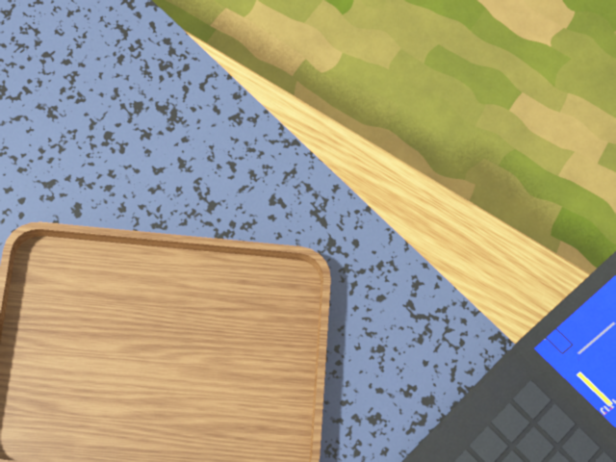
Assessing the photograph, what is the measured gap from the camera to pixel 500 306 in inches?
24.62

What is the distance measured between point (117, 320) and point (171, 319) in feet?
0.10

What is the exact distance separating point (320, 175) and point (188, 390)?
6.12 inches

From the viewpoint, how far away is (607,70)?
1.53 metres

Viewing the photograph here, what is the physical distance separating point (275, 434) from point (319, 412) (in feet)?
0.10

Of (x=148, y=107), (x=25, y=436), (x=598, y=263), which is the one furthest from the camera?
(x=598, y=263)

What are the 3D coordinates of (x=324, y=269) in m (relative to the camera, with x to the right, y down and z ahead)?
(0.010, 0.022, 0.604)

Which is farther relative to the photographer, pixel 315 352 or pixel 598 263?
pixel 598 263

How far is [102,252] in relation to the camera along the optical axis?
1.994 feet

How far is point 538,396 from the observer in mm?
597

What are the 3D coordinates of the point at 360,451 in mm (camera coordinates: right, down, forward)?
(30, 126, 589)

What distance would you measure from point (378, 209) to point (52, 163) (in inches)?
7.92

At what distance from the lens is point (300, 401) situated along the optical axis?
592 mm

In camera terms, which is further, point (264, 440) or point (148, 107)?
point (148, 107)

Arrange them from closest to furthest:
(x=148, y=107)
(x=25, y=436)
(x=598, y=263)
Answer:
(x=25, y=436), (x=148, y=107), (x=598, y=263)

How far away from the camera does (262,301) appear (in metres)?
0.61

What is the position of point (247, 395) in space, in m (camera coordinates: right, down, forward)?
(-0.034, 0.094, 0.590)

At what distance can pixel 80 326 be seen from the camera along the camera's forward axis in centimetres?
59.3

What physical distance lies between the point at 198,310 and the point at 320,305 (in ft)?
0.23

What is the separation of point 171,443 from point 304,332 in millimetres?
99

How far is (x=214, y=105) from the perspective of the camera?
25.50 inches

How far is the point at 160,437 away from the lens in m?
0.58

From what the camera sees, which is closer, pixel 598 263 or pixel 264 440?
pixel 264 440
